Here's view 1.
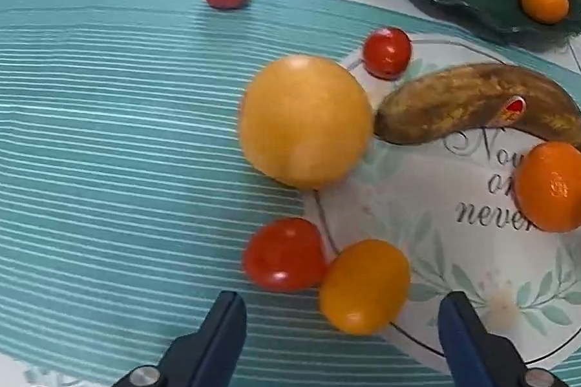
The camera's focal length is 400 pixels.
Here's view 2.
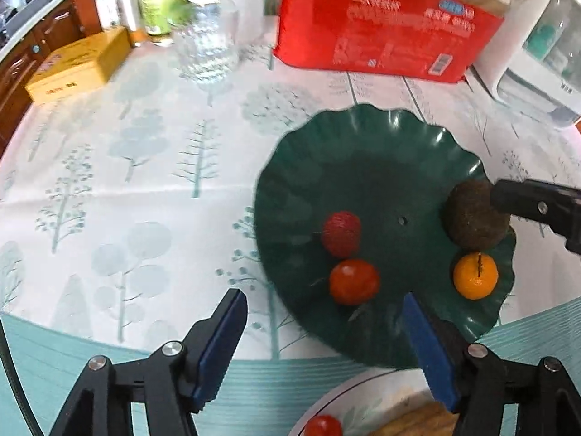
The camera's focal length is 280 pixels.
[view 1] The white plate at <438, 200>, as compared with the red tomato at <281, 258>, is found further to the right in the image.
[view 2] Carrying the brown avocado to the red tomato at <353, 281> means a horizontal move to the left in the frame.
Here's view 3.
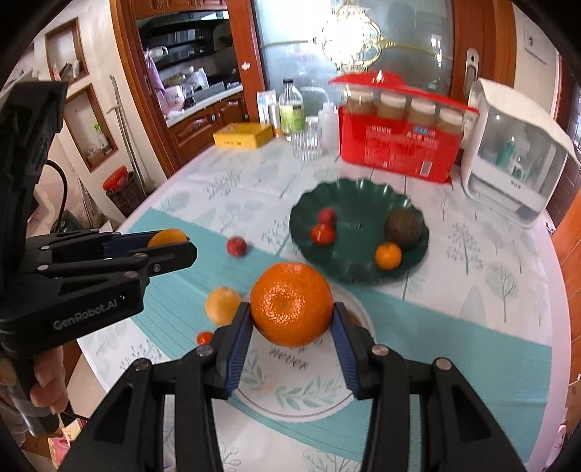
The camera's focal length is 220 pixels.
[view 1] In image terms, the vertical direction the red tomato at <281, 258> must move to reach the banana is up.
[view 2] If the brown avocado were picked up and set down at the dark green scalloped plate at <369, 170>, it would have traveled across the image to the left.
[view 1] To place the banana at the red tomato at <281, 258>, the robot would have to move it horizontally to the left in the image.
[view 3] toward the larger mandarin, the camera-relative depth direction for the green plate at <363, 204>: closer
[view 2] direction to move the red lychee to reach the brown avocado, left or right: right
